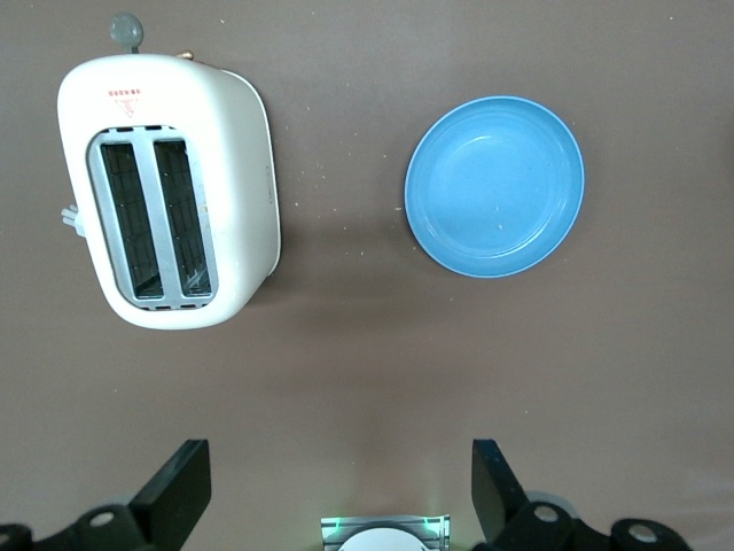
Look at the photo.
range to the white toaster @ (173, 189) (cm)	37.4
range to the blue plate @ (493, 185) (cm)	50.6
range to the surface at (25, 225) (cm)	52.0
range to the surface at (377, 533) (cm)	65.3
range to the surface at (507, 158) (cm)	49.6
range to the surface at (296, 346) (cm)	57.5
